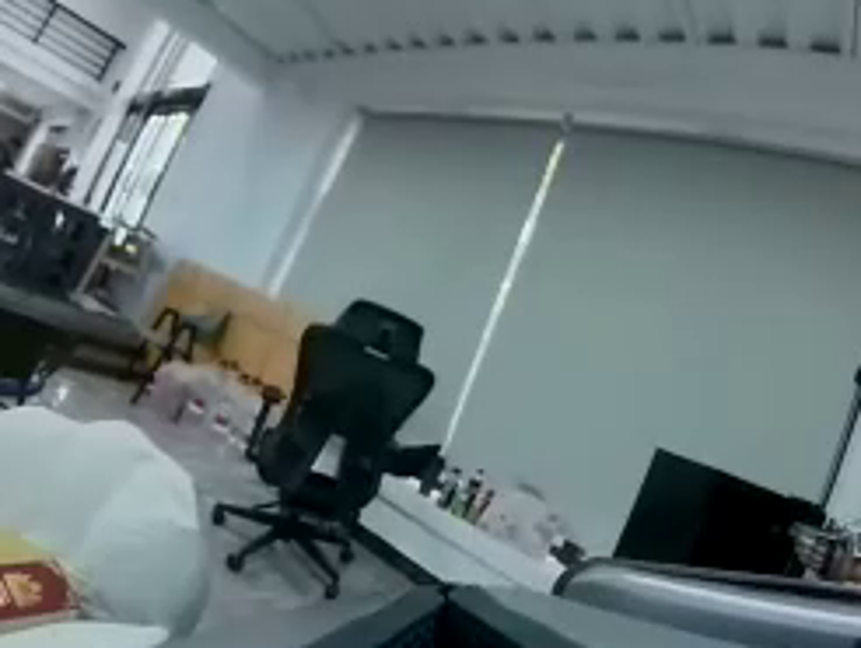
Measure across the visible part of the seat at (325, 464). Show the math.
Actual size ≈ 51.5 cm
Edge pixels: (260, 434), (377, 489)
Size in pixels = sqrt((377 - 260)^2 + (489 - 434)^2) = 129 px
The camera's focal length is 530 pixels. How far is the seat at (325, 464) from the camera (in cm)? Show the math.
Depth = focal length * actual size / size in pixels = 530 * 51.5 / 129 = 211.6 cm
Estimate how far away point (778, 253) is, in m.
2.201
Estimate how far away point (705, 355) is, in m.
2.273
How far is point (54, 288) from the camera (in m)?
4.033
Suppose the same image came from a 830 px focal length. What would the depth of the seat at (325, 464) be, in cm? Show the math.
Depth = focal length * actual size / size in pixels = 830 * 51.5 / 129 = 331.4 cm
